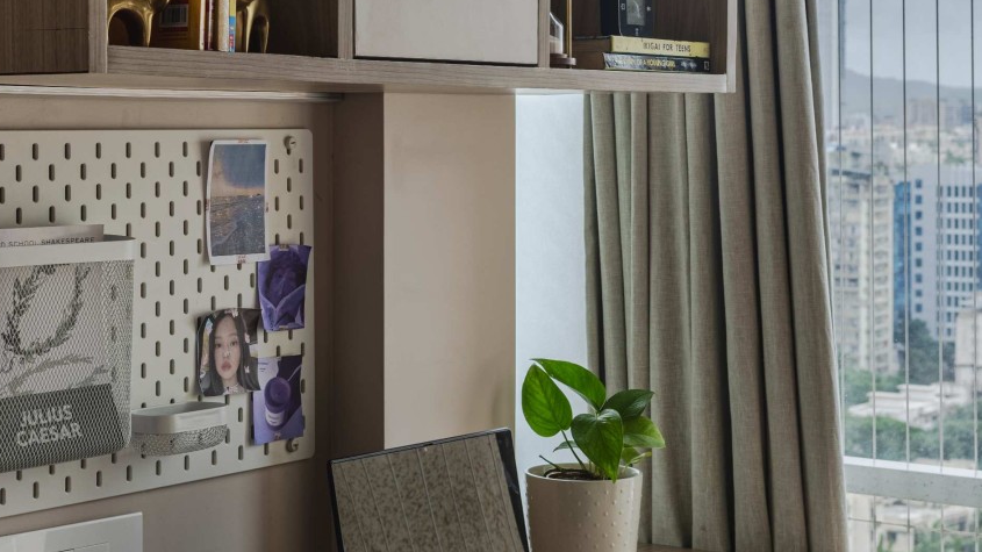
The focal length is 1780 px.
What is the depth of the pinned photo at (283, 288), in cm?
208.4
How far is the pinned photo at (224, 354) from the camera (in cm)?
200.8
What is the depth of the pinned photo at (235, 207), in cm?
201.0
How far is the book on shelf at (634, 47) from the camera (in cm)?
212.5
